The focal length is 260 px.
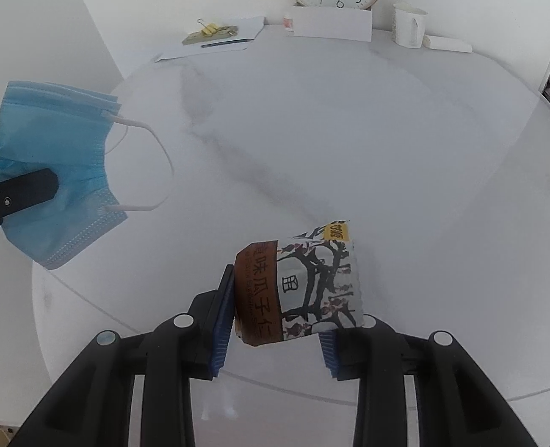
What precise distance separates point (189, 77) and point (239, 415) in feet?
1.987

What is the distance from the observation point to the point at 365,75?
40.5cm

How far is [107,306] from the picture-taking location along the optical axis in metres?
0.272

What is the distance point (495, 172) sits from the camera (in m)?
0.275

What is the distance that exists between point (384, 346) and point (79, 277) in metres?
0.396

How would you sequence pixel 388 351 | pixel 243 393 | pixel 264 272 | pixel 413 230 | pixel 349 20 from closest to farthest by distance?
pixel 388 351
pixel 264 272
pixel 243 393
pixel 413 230
pixel 349 20

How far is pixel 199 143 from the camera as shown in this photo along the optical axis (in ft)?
1.229

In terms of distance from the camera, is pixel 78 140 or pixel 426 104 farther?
pixel 426 104

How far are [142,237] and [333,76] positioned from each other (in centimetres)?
41.5

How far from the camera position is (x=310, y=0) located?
0.465 m

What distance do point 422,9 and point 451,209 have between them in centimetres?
56.5

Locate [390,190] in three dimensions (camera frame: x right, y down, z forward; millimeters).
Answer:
(139, -38, 290)

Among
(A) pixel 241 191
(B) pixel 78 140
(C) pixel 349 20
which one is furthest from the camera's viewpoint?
(C) pixel 349 20

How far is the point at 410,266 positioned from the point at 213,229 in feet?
0.735

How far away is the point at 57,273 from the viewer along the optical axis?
1.001 feet

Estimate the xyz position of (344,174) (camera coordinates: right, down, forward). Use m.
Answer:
(0.086, -0.059, 0.310)

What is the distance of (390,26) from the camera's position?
0.492m

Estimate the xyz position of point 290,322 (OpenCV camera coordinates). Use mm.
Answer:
(5, 32, 80)

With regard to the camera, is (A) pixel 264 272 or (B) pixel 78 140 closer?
(A) pixel 264 272

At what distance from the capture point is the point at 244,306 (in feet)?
0.313

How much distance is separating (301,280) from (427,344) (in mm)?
48

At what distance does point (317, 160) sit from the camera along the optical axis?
12.81 inches

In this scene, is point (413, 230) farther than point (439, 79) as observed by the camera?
No
